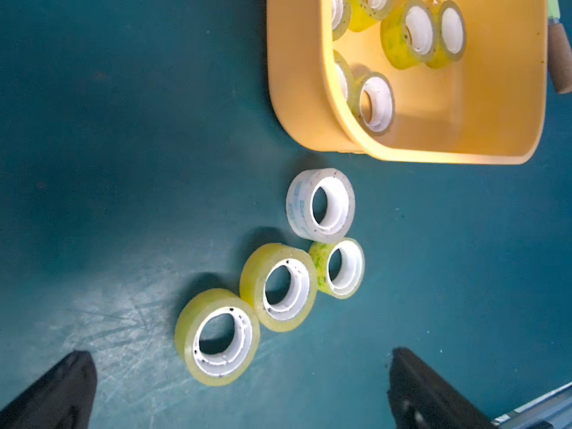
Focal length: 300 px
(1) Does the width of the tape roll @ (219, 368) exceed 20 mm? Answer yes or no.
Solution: yes
